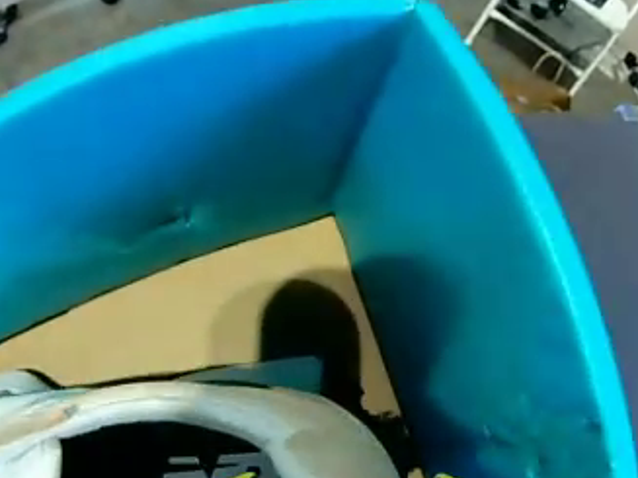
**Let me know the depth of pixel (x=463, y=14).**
141.7 cm.

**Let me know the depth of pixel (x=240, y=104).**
10.3 cm.

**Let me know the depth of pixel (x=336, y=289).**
19.9 cm.

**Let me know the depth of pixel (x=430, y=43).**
8.6 cm.

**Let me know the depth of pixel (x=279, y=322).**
19.1 cm.

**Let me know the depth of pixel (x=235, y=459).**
12.8 cm.

